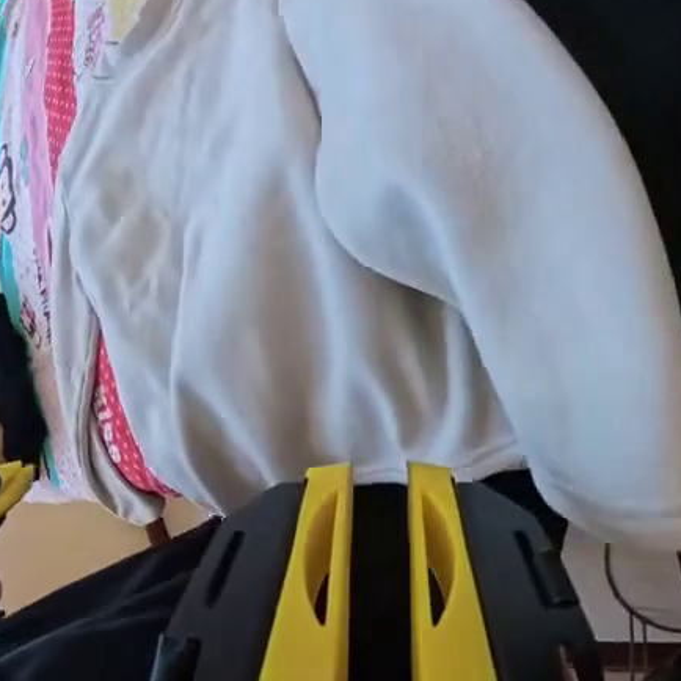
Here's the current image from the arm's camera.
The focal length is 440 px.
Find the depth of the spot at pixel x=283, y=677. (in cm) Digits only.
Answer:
5.5
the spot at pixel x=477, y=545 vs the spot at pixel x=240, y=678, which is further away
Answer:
spot at pixel x=477, y=545
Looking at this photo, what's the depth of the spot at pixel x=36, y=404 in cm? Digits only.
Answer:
67.1
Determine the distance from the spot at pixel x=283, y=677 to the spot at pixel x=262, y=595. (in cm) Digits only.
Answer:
1.8
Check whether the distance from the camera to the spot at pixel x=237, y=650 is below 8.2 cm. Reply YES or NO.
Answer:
YES.
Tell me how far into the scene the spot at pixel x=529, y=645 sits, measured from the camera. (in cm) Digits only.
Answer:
5.7
